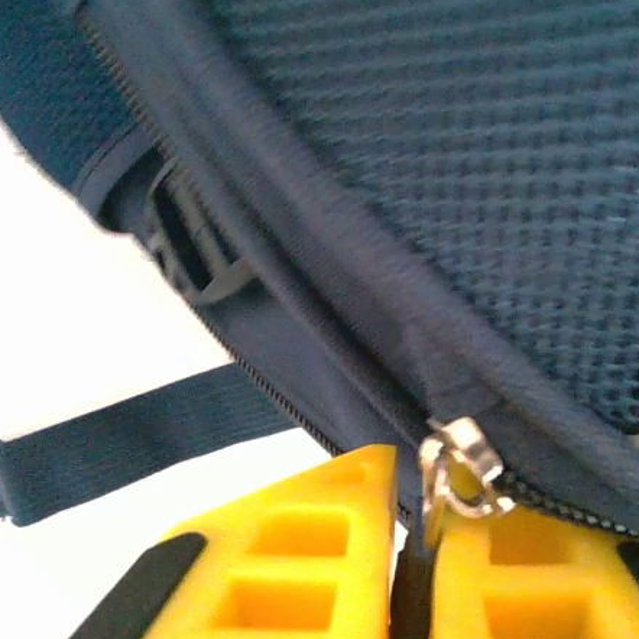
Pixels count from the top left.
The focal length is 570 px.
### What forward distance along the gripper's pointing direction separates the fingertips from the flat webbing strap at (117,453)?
Approx. 2.5 inches.

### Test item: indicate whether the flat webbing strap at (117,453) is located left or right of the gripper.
Hmm, left.

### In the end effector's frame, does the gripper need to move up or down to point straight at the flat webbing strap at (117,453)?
You'd move down.

